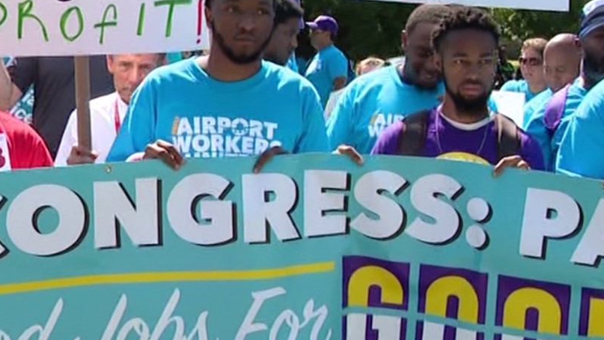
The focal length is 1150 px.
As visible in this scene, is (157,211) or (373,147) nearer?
(157,211)

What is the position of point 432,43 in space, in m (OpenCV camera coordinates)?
(0.51, -0.50, 4.49)

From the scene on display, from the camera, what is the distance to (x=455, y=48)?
390cm

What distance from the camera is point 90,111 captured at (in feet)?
15.7

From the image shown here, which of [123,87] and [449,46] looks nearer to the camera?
[449,46]

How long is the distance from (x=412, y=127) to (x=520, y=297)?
0.86 meters

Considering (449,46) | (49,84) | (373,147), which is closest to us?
(449,46)

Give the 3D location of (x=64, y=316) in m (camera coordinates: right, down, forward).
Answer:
(-0.67, 0.41, 3.30)

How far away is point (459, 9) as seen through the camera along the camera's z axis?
13.4ft

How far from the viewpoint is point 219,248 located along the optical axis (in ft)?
10.9

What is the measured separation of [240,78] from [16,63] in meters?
2.92

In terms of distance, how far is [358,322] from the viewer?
338 centimetres

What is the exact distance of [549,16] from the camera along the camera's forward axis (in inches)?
856

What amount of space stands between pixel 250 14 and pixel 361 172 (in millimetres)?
660

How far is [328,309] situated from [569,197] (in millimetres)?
773

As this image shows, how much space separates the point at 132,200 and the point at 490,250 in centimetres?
105

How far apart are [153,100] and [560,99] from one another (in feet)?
6.99

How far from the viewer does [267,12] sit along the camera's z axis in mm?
3639

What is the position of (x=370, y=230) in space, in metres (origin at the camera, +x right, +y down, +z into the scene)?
(0.20, 0.18, 3.36)

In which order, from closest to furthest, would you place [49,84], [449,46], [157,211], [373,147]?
[157,211] → [449,46] → [373,147] → [49,84]

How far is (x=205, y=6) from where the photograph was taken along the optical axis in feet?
12.3

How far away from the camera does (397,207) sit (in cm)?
334

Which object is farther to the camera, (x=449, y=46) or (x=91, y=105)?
(x=91, y=105)
